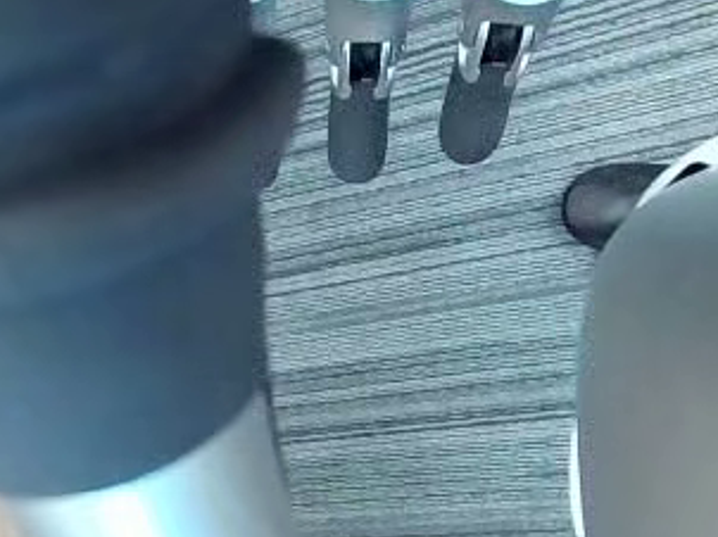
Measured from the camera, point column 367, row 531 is 63.9 cm away.
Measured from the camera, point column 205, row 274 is 6.2 cm away.
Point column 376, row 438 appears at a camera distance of 63.4 cm.
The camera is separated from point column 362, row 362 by 63.4 cm.
